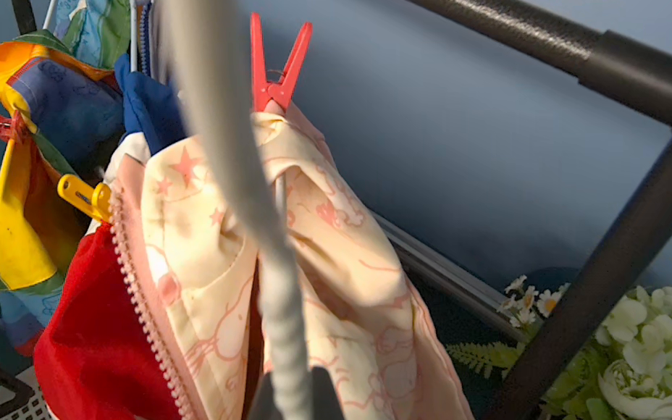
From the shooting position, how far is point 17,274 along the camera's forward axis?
0.371 meters

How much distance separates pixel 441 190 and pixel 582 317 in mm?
550

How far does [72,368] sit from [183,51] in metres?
0.323

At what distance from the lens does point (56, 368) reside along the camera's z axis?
1.024ft

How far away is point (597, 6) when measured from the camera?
524 mm

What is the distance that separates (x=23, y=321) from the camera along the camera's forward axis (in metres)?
0.418

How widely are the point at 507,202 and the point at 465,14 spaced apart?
1.790ft

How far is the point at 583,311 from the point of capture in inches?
8.64

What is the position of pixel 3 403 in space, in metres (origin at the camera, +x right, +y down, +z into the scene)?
(-0.306, 0.163, 0.445)

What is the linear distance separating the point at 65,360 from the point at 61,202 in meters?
0.134

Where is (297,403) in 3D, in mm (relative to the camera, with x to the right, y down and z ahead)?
(-7, 27, 81)

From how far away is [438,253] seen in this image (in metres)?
0.826

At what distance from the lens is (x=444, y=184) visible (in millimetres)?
757

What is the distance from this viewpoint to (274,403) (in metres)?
0.087

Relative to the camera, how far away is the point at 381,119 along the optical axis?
0.759 m

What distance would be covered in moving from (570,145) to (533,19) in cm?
48.2

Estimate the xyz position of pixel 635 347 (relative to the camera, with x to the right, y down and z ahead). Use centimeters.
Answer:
(23.9, 9.9, 44.6)

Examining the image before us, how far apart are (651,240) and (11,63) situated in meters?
0.429
